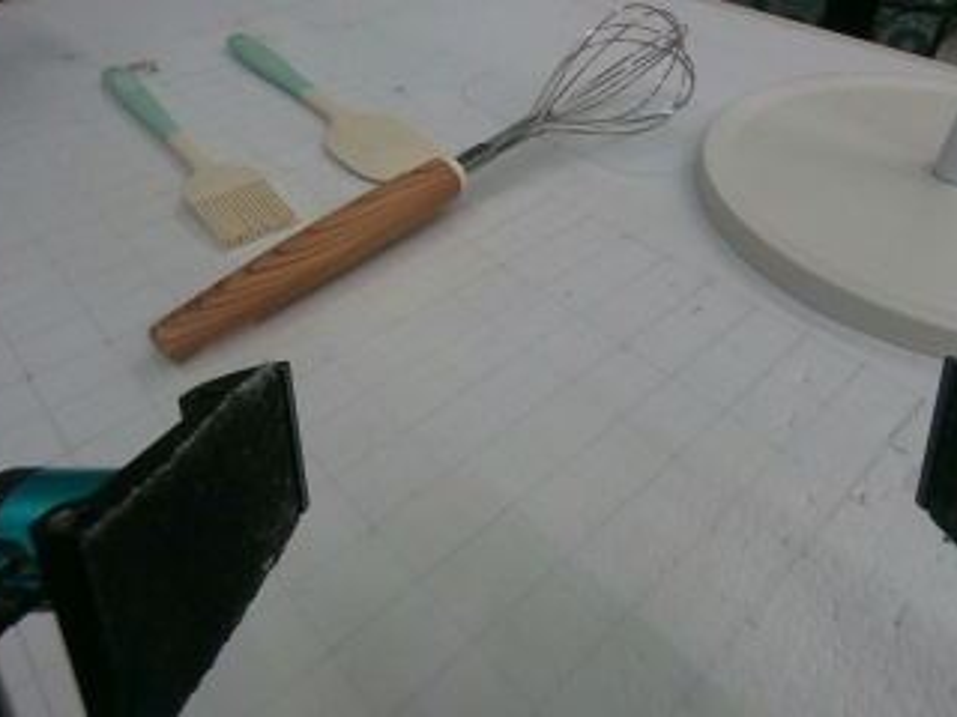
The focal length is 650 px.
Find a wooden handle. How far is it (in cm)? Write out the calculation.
Position in the image: (333, 246)
Edges: (159, 347), (460, 169)
Span in the image = sqrt((460 - 159)^2 + (347 - 169)^2) = 350 px
Physical span: about 12.1 cm
Depth = focal length * physical span / span in the image = 650 * 12.1 / 350 = 22.5 cm
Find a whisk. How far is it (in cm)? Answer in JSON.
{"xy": [623, 79], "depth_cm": 36.0}
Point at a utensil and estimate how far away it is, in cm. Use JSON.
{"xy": [231, 195], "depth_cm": 26.0}
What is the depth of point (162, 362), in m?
0.204
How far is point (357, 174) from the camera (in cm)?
28.7
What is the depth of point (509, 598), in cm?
15.1
